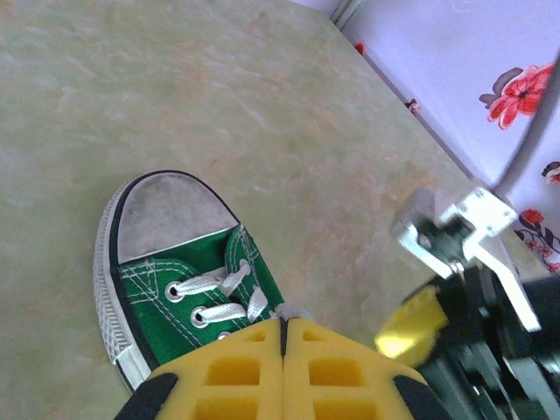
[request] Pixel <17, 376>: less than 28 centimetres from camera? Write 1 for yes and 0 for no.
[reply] 1
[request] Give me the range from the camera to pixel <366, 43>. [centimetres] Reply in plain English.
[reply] 72.2 centimetres, roughly.
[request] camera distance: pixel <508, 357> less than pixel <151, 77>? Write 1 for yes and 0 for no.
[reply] 1
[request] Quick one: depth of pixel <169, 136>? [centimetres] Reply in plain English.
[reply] Its depth is about 26.8 centimetres.
